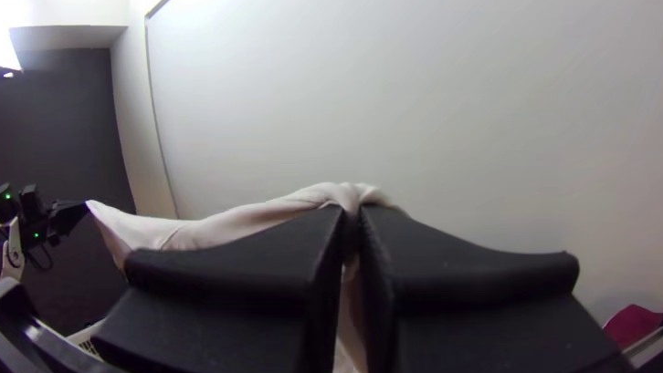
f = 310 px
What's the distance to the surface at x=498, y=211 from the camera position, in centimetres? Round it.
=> 61 cm
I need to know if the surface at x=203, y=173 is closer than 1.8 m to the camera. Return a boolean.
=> True
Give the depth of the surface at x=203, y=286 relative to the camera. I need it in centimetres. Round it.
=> 4 cm
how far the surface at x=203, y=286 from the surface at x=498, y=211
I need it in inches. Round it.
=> 27 in
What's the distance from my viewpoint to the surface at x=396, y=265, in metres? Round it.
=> 0.05 m
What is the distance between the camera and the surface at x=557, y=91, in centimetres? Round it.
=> 48 cm
